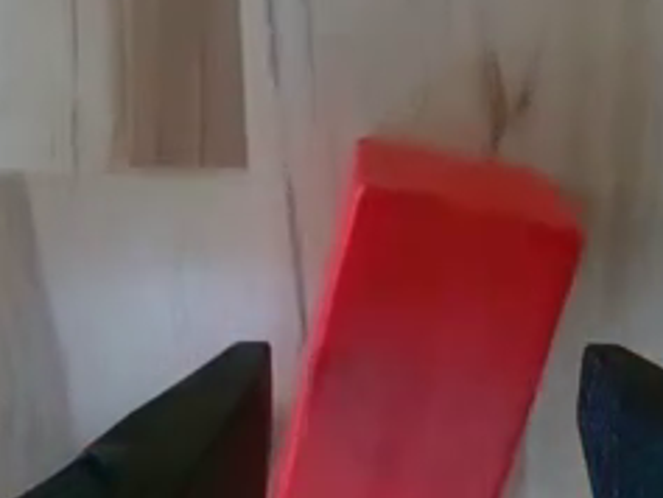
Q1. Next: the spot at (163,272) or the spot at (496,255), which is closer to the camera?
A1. spot at (496,255)

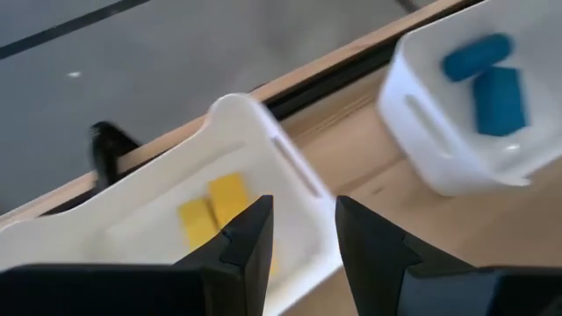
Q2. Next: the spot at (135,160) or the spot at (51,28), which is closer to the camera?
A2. spot at (135,160)

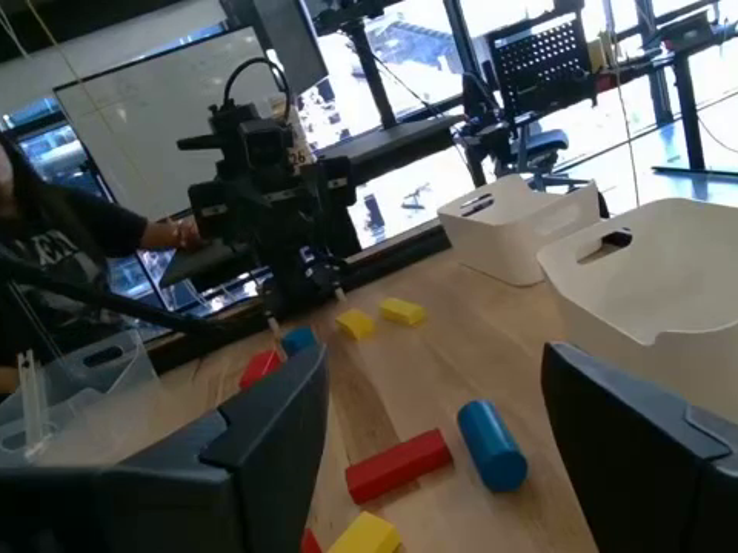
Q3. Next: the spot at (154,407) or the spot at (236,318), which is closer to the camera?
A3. spot at (154,407)

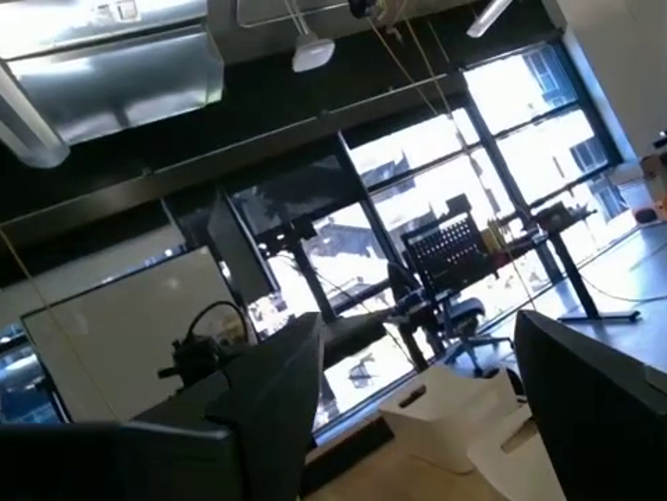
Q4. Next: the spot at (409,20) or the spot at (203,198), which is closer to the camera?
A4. spot at (203,198)

